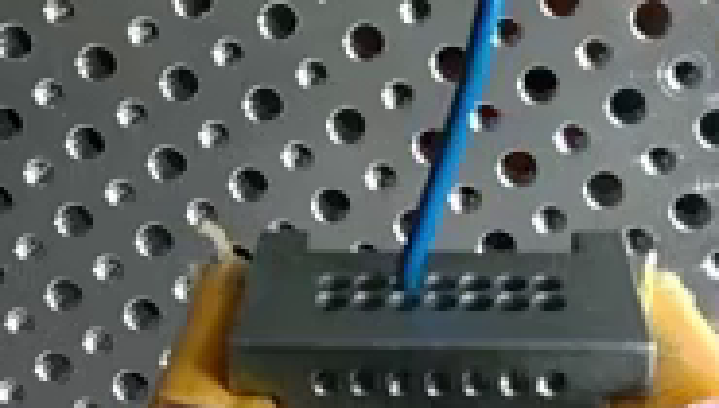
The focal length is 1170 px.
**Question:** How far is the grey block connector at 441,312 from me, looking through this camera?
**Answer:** I'd say 12 cm.

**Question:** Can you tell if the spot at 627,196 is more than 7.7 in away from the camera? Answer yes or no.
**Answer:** Yes.

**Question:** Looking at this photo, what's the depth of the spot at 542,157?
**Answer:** Close to 26 cm.

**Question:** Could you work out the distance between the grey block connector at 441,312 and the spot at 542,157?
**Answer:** About 15 cm apart.

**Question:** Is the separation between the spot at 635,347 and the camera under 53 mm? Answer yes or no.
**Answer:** No.

